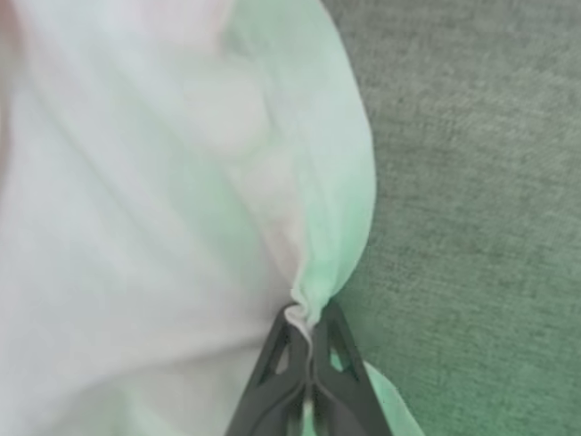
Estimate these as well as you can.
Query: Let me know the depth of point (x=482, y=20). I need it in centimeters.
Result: Maybe 9 centimeters.
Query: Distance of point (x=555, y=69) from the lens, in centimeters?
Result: Roughly 9 centimeters from the viewpoint.
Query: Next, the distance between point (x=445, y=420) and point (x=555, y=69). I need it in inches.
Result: About 3 inches apart.
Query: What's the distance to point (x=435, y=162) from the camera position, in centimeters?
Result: The camera is 9 centimeters from point (x=435, y=162).
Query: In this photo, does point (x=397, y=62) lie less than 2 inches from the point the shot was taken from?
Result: No.
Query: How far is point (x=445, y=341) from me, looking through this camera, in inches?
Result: Roughly 4 inches from the viewpoint.
